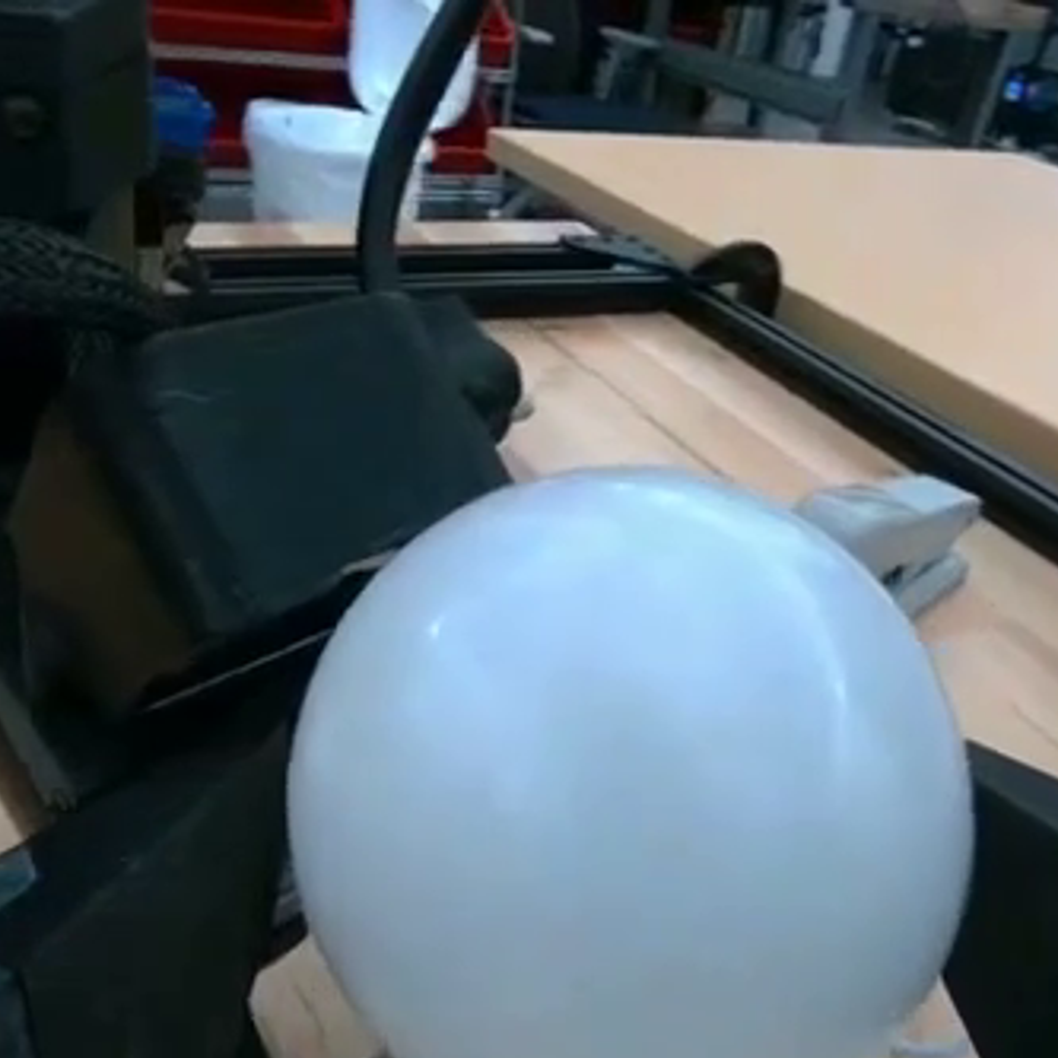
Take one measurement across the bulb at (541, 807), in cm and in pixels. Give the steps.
Physical span: about 5.7 cm
Endpoints: (290, 807), (967, 807)
Span in the image = 967 - 290 = 677 px
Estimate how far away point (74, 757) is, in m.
0.134
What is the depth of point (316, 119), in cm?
214.9
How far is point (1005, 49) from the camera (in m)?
2.949
